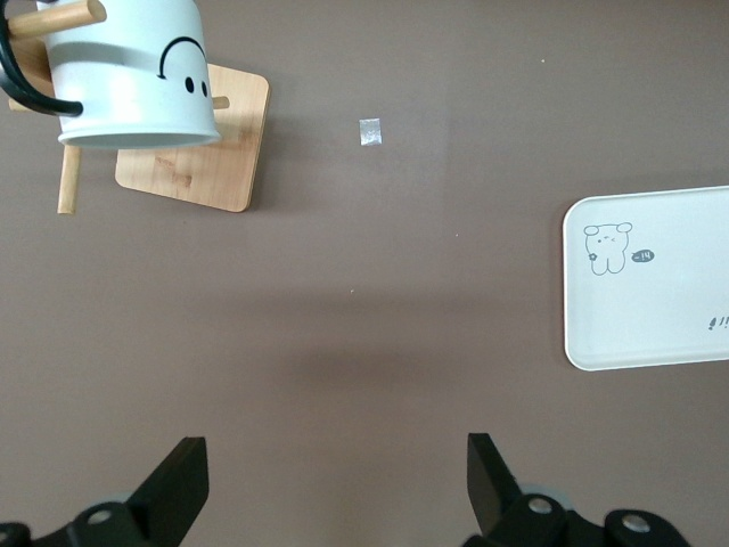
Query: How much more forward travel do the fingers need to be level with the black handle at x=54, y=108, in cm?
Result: approximately 7.6 cm
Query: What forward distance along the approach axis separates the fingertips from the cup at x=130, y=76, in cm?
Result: approximately 9.0 cm
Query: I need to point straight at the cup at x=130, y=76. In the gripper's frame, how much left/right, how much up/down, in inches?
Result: 4.7 in left, 6.5 in up
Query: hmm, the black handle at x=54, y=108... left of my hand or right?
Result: left
